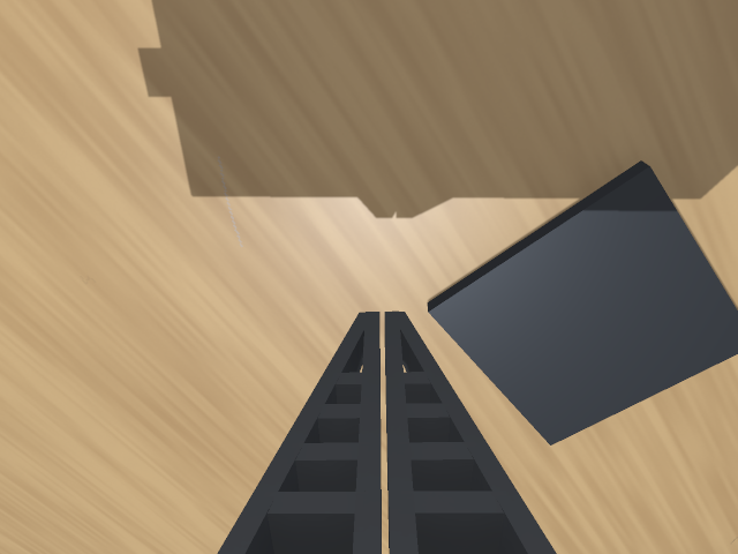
Operator: depth of the tile at (594, 309)
Give it in centimetres. Format: JSON
Robot: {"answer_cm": 16.0}
Operator: In this picture, how far from the camera is the point at (474, 401)? Give it in centimetres. Format: JSON
Robot: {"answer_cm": 18.9}
Operator: between the point at (221, 417) and the point at (419, 128) which is further from camera
Format: JSON
Robot: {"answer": "point at (221, 417)"}
Operator: Give the 3D distance separating the point at (573, 260) and the tile at (594, 309). Give it in centimetres. Format: JSON
Robot: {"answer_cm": 2.0}
